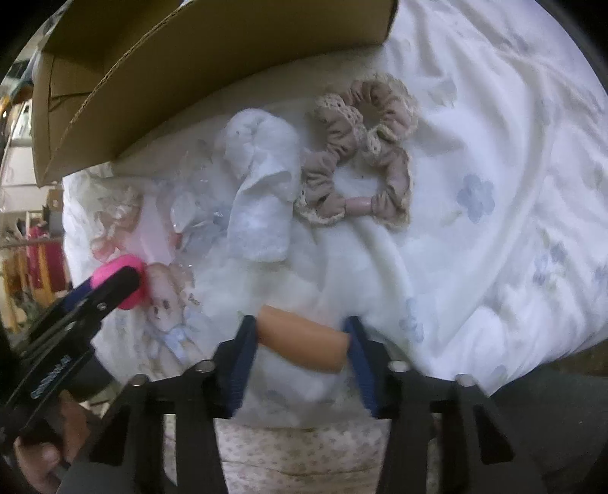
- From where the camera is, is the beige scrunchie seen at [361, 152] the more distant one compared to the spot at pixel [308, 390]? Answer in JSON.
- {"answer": false}
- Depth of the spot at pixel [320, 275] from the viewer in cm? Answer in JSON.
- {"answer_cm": 11.5}
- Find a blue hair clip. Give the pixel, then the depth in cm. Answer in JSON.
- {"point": null, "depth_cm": null}
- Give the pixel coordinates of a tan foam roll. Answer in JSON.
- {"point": [304, 342]}
